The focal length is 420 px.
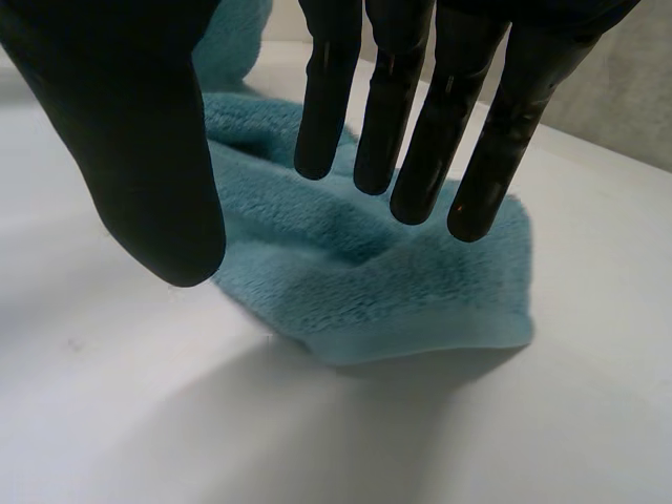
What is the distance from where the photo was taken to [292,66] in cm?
69.2

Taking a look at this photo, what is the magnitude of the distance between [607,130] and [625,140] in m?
0.028

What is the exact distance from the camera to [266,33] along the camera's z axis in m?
0.822

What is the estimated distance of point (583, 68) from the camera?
619 mm

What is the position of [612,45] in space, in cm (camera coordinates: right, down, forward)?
(40.3, -29.1, 58.8)

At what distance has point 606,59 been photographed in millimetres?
597

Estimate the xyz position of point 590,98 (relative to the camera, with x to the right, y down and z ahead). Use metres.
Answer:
(0.394, -0.229, 0.625)

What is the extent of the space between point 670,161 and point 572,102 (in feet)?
0.523

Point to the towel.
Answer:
[368,273]

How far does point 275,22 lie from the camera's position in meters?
0.830

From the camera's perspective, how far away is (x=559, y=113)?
0.660 metres

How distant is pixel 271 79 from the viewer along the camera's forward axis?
0.597m

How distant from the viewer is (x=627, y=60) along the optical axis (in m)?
0.582
